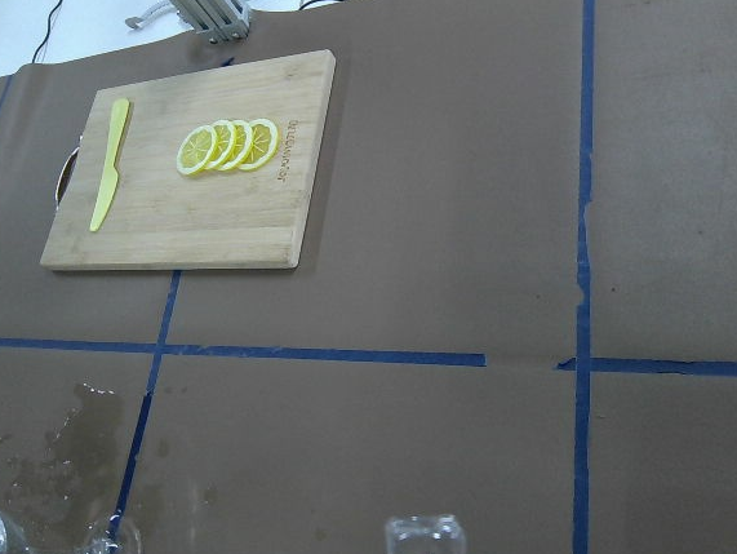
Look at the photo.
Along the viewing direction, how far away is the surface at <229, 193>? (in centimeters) 60.9 cm
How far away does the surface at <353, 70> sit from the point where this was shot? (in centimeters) 62.6 cm
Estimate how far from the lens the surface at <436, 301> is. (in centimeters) 49.6 cm
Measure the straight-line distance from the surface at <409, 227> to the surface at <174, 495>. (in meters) 0.314 m
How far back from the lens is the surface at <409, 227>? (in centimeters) 53.2 cm
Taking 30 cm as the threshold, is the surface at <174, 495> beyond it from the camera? yes
